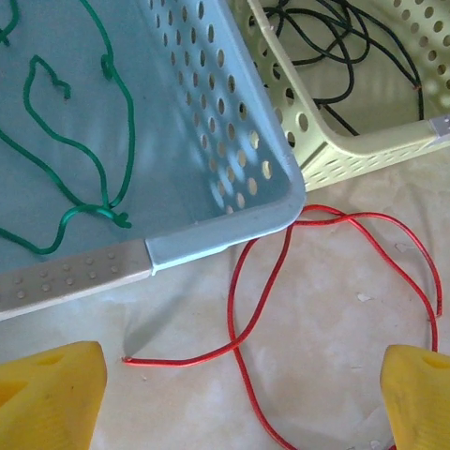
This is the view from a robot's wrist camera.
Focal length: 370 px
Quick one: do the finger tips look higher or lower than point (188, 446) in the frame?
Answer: Higher.
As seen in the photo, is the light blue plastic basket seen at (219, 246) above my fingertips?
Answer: Yes.
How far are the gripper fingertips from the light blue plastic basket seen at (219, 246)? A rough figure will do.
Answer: About 4 cm.
